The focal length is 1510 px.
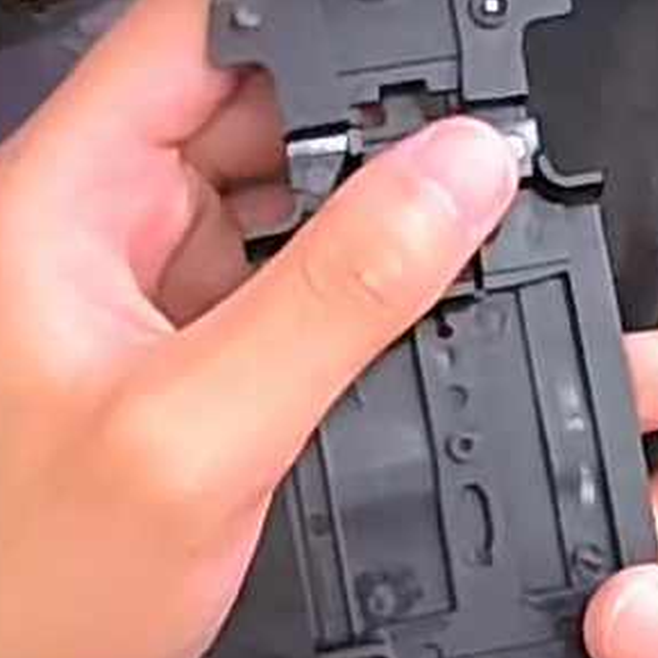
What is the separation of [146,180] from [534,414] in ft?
0.196

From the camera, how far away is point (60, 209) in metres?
0.192

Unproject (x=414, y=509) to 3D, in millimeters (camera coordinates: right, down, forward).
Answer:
(11, 24, 200)

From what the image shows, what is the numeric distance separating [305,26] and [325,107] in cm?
1.1

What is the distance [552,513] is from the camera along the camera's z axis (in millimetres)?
200

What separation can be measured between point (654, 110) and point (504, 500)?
7.19 inches

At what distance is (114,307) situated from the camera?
7.70 inches

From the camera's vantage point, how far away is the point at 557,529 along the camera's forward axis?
0.657 feet

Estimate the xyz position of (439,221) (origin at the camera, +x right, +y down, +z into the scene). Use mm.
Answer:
(14, -13, 187)

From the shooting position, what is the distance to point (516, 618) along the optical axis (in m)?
0.199

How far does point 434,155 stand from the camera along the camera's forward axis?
18.8cm

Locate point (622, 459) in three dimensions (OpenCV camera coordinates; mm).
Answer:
(39, 18, 200)

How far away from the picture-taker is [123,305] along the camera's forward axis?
196 millimetres

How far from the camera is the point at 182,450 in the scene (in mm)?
177

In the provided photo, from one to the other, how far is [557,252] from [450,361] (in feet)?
0.067

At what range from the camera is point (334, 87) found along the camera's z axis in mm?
198

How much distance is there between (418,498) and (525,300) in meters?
0.030
